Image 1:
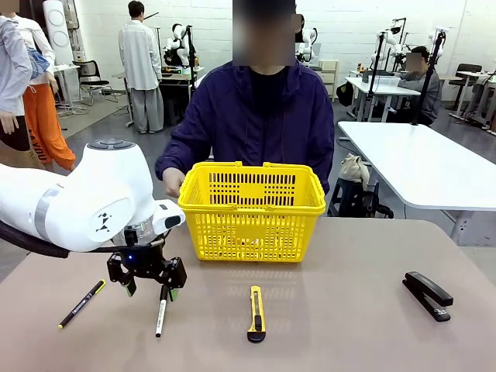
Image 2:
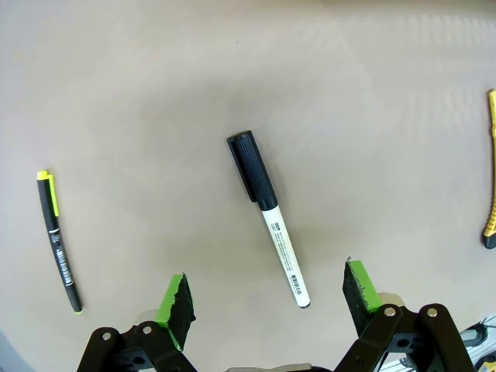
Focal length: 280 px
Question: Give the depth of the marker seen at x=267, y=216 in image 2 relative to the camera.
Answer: 181 millimeters

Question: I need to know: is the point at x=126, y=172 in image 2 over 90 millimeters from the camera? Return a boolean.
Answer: True

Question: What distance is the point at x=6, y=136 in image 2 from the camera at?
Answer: 171 millimeters

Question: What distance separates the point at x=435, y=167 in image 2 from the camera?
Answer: 176 millimeters

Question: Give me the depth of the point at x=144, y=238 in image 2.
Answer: 192 millimeters

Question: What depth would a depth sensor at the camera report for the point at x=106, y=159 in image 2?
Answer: 177 millimeters

